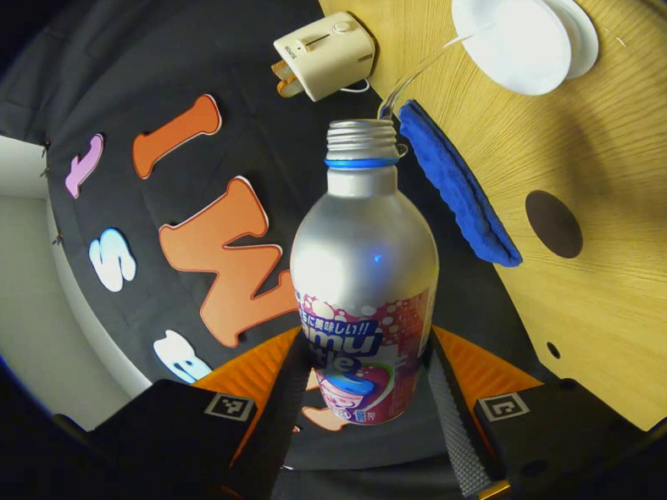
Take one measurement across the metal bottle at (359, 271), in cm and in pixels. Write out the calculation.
Actual span ≈ 5.7 cm
Edges: (294, 285), (437, 255)
Span in pixels = √((437 - 294)² + (285 - 255)²) = 146 px
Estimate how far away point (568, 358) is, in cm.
33.3
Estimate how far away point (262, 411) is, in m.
0.061
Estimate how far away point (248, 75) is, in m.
0.516
